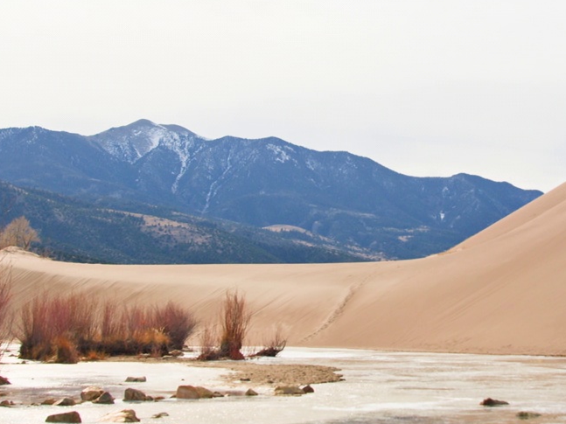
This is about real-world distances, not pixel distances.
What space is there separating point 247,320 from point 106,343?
11.7ft

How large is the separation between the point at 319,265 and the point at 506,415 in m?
41.5

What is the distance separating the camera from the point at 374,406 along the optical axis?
11638 millimetres

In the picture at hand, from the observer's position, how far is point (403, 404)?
11.8 metres

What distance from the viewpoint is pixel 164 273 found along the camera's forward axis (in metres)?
53.6

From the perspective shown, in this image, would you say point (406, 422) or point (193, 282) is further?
point (193, 282)

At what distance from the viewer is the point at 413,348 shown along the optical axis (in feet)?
92.5

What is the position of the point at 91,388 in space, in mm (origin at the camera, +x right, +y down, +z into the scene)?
(-2359, 2192, 12699)

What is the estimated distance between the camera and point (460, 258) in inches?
1471

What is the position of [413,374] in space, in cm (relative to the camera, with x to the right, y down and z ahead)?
(226, 283, 1713)

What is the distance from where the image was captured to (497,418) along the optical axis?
10136 millimetres

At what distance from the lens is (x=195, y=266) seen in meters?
56.6

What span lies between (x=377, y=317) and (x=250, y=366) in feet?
45.3

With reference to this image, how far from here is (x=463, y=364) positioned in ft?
64.8

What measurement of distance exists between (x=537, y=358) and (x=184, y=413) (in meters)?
12.5

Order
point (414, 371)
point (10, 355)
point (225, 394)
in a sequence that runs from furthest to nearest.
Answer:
point (10, 355) > point (414, 371) > point (225, 394)

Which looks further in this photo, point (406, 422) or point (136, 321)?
point (136, 321)

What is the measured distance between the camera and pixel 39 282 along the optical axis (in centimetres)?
5179

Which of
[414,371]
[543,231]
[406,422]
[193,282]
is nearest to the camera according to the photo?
[406,422]

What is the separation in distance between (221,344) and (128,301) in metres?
22.8

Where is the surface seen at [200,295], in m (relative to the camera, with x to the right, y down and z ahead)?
(-3.67, 3.79, 45.50)

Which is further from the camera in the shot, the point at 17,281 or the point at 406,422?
the point at 17,281

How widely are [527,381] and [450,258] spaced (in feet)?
80.9
